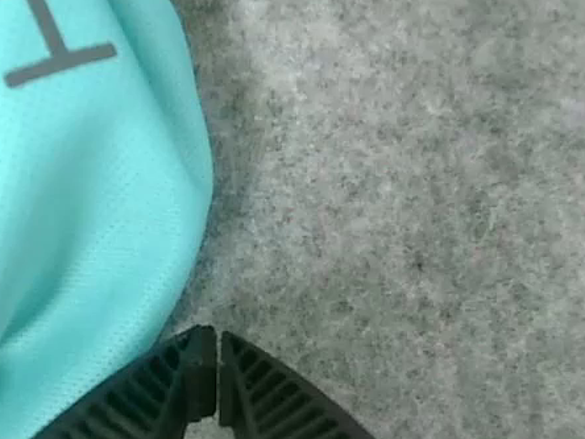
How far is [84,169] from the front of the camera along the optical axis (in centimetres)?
10.7

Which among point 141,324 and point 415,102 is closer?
point 141,324

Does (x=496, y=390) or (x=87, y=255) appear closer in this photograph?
(x=87, y=255)

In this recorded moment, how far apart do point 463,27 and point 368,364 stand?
0.084 metres

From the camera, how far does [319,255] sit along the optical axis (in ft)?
0.458

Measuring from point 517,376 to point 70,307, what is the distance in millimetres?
99

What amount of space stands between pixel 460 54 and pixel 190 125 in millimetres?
69

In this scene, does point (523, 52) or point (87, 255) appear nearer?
point (87, 255)

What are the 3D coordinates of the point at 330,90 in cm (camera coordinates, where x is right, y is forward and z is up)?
(0.9, 14.6, 3.1)

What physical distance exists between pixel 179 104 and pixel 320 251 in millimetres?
46

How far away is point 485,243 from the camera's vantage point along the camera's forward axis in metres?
0.142

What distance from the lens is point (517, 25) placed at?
150 millimetres

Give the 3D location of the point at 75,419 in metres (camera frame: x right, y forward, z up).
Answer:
(-0.034, 0.091, -0.032)

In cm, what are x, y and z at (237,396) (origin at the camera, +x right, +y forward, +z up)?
(-1.0, 10.6, -3.2)

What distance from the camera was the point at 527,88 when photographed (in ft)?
0.485

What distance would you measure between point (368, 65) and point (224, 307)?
0.222 feet

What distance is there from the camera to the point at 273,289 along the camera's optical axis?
0.138 metres

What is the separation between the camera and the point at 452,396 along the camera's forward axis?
136mm

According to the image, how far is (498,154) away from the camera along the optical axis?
0.145 m

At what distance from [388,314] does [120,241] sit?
6.3cm

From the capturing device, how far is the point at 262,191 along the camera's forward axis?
5.56 inches
